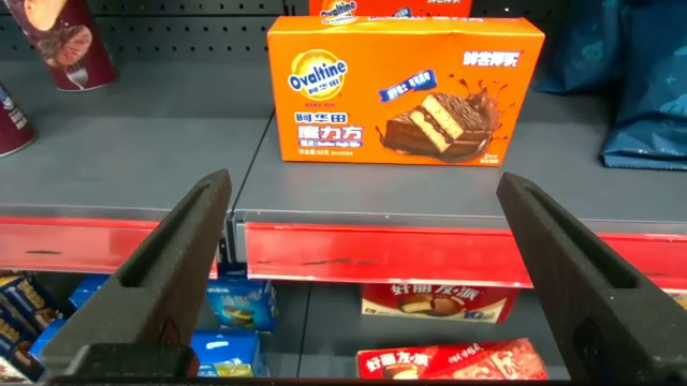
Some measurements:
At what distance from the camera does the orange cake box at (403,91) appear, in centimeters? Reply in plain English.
The z-distance from the camera to the orange cake box at (403,91) is 24.5 cm.

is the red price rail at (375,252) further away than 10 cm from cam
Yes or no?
Yes.

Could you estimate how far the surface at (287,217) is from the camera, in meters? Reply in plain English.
In camera coordinates, the surface at (287,217) has a depth of 0.243 m.

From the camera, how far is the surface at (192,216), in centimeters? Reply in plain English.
Along the camera's viewing axis, the surface at (192,216) is 9.6 cm out.

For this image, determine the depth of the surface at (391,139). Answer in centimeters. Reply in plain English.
Relative to the camera, the surface at (391,139) sits at a depth of 26.9 cm.

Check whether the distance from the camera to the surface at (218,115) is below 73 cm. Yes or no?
Yes.

